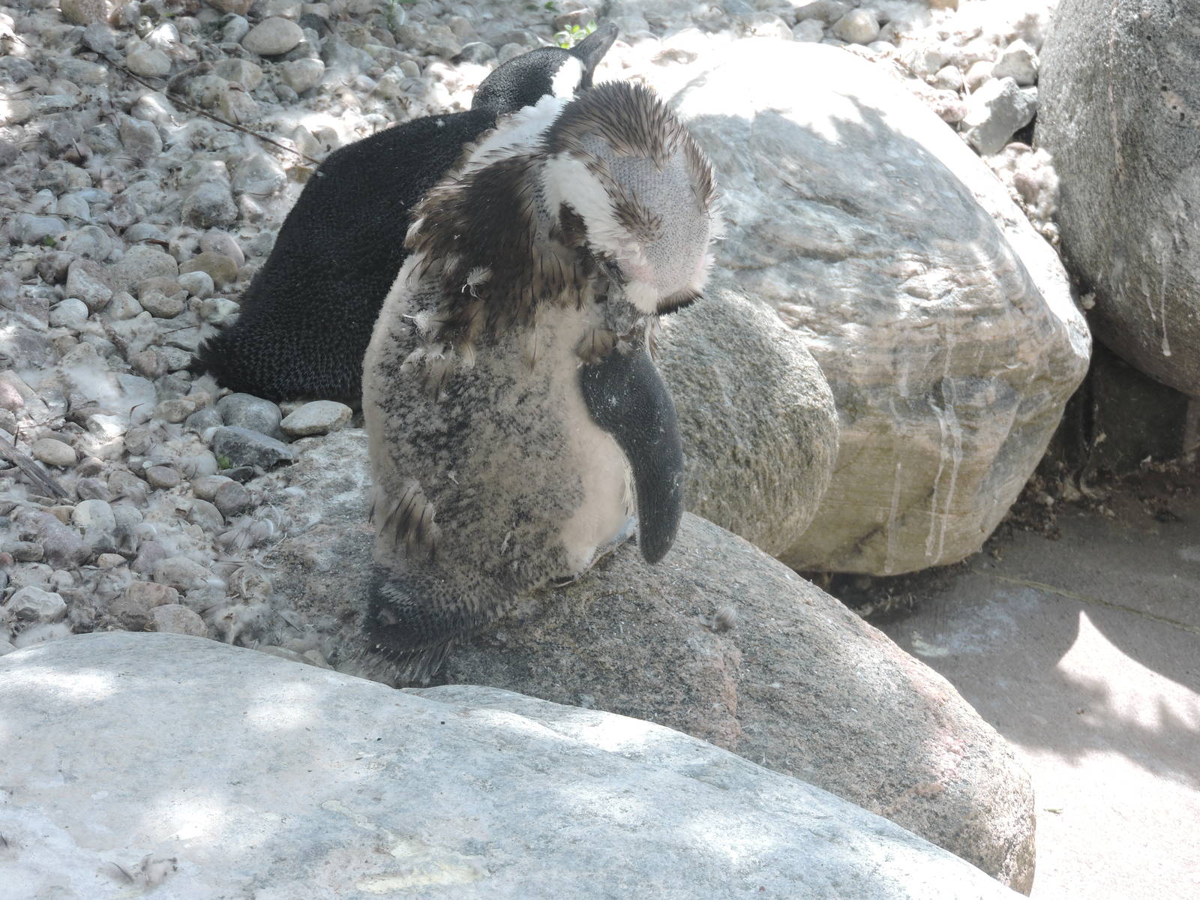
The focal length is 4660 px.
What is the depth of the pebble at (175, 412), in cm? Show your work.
Edges: (154, 413), (196, 408)
Real size ~ 3.6 cm
Size in pixels = sqrt((196 - 154)**2 + (413 - 408)**2) = 42 px
Depth = focal length * real size / size in pixels = 4660 * 3.6 / 42 = 399.4 cm
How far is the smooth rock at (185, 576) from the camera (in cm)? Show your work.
Edges: (155, 564), (206, 583)
Real size ~ 4.4 cm
Size in pixels = sqrt((206 - 155)**2 + (583 - 564)**2) = 54 px
Depth = focal length * real size / size in pixels = 4660 * 4.4 / 54 = 379.7 cm
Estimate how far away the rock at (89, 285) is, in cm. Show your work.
Edges: (91, 260), (91, 311)
Real size ~ 4.5 cm
Size in pixels = 311 - 260 = 51 px
Depth = focal length * real size / size in pixels = 4660 * 4.5 / 51 = 411.2 cm
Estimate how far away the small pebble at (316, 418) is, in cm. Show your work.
Edges: (279, 423), (352, 413)
Real size ~ 6.2 cm
Size in pixels = sqrt((352 - 279)**2 + (423 - 413)**2) = 74 px
Depth = focal length * real size / size in pixels = 4660 * 6.2 / 74 = 390.4 cm
